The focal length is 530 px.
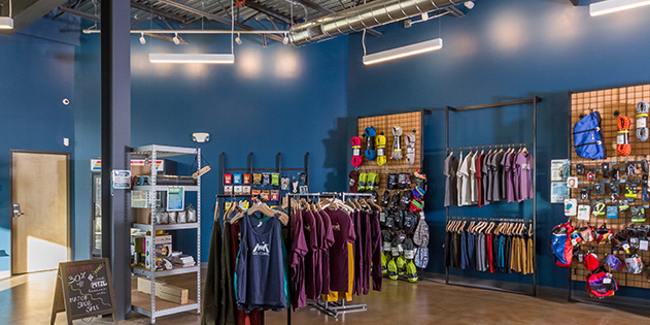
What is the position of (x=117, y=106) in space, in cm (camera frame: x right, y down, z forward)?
(-246, -66, 607)

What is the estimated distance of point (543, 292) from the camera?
841 cm

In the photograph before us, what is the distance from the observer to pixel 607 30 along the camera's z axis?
7.96m

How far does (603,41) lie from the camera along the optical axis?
800cm

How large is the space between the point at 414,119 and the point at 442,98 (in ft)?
1.91

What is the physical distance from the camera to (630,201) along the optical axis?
7589 millimetres

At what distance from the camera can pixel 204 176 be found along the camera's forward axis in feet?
33.3

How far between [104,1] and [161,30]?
3.56 meters

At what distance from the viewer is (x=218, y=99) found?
1032 centimetres

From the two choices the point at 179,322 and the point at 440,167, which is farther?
the point at 440,167

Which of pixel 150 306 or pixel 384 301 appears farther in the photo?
pixel 384 301

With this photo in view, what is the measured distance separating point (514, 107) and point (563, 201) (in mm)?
1600

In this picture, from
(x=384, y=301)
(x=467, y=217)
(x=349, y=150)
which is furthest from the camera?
(x=349, y=150)

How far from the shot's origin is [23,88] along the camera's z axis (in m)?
9.25

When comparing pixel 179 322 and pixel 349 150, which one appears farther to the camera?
pixel 349 150

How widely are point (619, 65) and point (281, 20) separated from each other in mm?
5496

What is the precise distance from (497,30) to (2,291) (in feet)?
28.6

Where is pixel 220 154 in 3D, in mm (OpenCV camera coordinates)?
(-2040, -162, 10246)

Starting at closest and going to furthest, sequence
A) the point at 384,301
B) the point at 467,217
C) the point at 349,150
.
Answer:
the point at 384,301
the point at 467,217
the point at 349,150

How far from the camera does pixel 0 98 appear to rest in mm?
8935

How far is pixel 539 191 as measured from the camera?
8.50 metres

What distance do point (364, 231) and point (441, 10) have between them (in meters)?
5.35

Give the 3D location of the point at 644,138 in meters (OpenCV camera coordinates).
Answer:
(4.04, -0.33, 7.43)
